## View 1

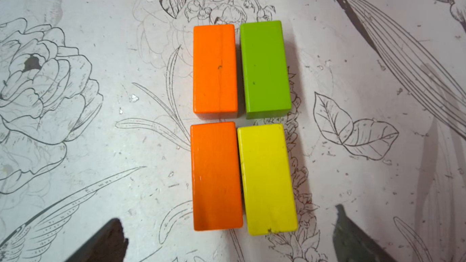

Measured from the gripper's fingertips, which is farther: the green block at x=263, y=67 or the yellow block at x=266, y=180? The green block
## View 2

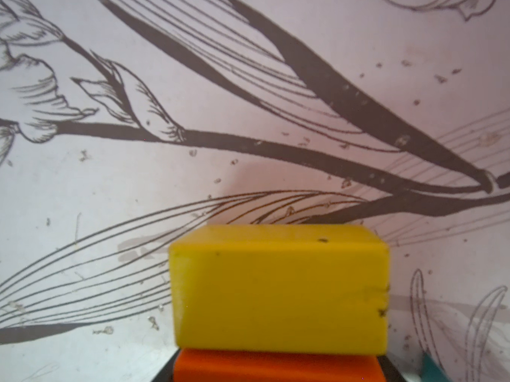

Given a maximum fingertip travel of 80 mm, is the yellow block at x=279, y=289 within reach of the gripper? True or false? True
